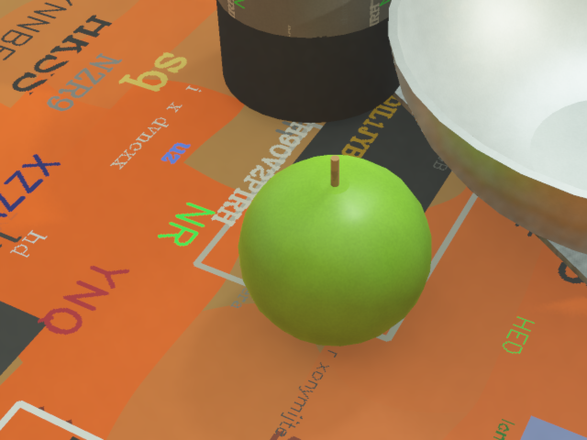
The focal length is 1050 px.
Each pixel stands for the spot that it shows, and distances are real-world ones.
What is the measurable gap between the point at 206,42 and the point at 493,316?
18.9 centimetres

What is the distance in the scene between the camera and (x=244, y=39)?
15.64 inches

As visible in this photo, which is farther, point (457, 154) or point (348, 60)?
point (348, 60)

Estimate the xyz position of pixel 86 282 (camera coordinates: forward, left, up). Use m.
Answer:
(0.359, 0.070, -0.021)

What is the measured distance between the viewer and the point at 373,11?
0.385 metres

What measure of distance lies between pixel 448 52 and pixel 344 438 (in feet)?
0.522

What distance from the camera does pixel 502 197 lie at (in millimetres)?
315

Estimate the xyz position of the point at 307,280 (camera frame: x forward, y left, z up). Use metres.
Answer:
(0.301, -0.004, -0.017)

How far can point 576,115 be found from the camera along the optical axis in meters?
0.405

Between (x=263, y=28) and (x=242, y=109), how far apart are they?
1.81 inches

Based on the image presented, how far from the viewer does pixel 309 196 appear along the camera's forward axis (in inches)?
12.07

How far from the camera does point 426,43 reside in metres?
0.385

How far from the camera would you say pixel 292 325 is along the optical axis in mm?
313

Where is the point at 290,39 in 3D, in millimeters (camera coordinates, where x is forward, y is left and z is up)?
(386, 1, 66)

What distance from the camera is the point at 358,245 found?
0.299 metres

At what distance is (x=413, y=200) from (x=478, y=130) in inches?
3.28

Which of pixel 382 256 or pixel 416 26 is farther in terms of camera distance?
pixel 416 26

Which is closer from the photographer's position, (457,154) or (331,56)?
(457,154)

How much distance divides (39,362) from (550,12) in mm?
240

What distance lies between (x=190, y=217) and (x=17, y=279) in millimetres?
64

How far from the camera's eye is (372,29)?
390 millimetres
